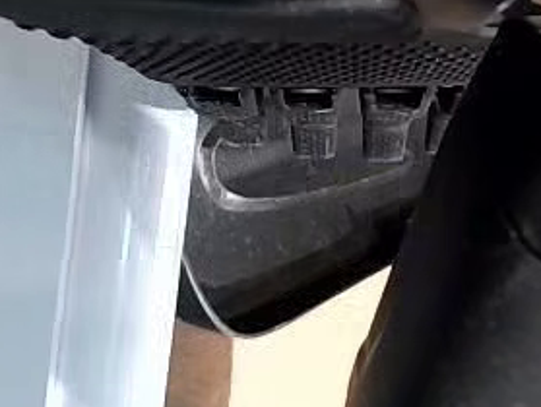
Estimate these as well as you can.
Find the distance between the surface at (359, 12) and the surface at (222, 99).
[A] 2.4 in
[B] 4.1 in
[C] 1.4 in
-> A
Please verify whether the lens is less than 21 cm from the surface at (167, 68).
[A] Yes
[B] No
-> A
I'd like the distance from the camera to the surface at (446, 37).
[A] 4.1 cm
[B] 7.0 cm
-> B
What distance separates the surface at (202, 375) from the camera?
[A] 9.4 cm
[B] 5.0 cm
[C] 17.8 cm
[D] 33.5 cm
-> D
